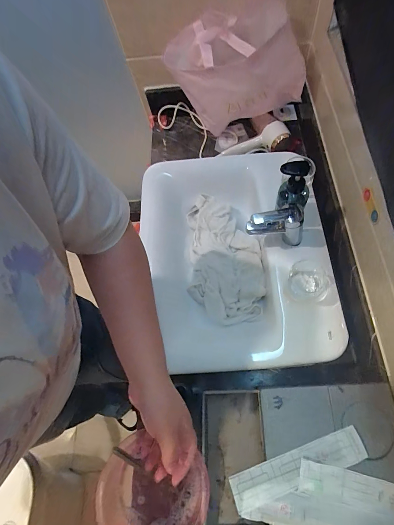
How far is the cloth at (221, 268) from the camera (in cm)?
68.1
